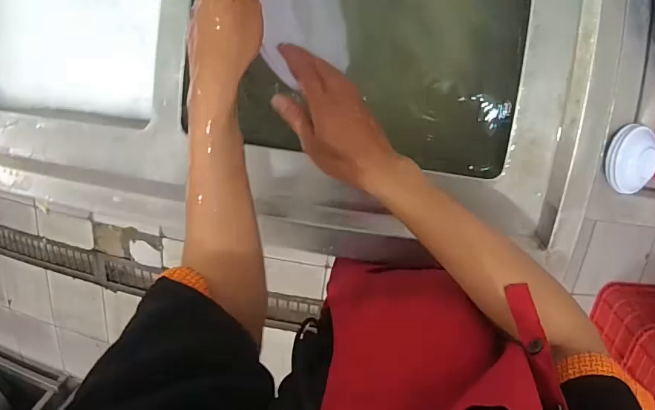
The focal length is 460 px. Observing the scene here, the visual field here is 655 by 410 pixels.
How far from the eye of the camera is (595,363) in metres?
0.31

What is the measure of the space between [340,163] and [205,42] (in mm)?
168

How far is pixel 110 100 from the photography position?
603mm

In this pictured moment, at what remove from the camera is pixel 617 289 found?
142.6 cm

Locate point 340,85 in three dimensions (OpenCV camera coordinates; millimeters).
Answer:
(13, -118, 446)

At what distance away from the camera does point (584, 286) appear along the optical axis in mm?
1522

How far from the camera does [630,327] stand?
4.038 feet

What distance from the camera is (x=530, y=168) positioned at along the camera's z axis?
524mm

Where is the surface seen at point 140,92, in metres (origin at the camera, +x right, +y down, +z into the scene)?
(-0.267, -0.155, 0.596)

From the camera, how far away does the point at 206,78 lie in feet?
1.15

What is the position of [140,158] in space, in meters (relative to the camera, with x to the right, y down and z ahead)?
(-0.255, -0.059, 0.584)

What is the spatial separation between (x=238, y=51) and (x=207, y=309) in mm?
211

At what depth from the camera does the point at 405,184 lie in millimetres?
416

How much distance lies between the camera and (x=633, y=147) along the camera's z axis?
473mm
